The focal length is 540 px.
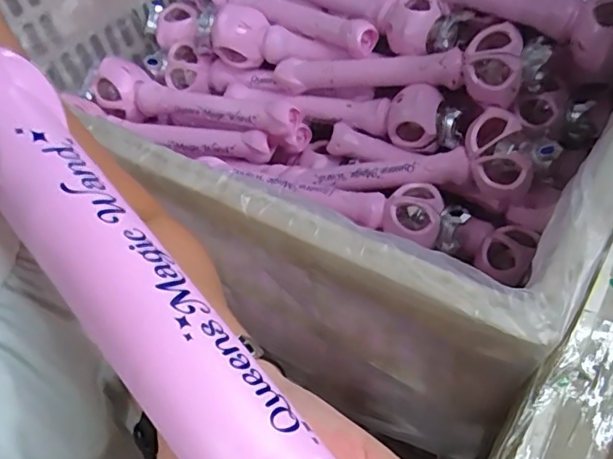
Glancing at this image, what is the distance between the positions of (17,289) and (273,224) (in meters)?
0.169

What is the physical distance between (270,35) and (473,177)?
366 millimetres

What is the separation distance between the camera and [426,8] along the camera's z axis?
2.232 feet

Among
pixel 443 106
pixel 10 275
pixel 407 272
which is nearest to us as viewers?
pixel 10 275

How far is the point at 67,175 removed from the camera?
0.201m

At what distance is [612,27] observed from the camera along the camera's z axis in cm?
58.5

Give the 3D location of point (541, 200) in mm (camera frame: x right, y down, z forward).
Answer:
(295, -36, 656)

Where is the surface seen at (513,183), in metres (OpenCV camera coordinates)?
(0.251, -0.056, 0.636)

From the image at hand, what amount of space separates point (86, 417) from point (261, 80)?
0.662 m

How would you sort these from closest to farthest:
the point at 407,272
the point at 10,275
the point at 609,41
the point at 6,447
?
the point at 6,447, the point at 10,275, the point at 407,272, the point at 609,41

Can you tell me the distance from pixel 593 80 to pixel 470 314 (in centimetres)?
50.0

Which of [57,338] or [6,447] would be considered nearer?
[6,447]

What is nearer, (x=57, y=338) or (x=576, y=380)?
(x=57, y=338)

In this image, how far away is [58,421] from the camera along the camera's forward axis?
8.66 inches

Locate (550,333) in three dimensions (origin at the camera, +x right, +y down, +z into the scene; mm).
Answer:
(133, 57, 280)

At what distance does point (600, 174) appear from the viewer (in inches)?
13.41

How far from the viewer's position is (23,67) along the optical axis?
228mm

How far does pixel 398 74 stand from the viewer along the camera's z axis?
0.732 meters

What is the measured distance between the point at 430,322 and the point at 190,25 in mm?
740

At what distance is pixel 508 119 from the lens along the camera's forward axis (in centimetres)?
64.8

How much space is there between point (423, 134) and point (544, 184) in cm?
16.6

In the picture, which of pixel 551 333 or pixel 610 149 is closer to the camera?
pixel 551 333

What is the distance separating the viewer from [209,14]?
798 millimetres
